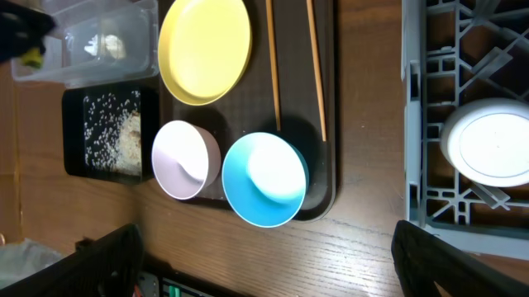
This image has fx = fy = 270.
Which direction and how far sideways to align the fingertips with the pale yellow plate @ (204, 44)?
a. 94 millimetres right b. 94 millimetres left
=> b.
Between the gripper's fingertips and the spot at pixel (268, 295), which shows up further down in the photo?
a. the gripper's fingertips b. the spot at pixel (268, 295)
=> b.
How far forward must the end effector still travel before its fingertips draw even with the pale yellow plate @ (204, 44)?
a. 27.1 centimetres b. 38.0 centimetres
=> b.
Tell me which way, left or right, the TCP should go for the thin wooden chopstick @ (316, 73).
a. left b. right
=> b.
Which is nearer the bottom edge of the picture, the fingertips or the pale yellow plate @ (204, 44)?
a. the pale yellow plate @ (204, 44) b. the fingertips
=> b.
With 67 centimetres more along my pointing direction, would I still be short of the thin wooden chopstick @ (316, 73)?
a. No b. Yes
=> a.
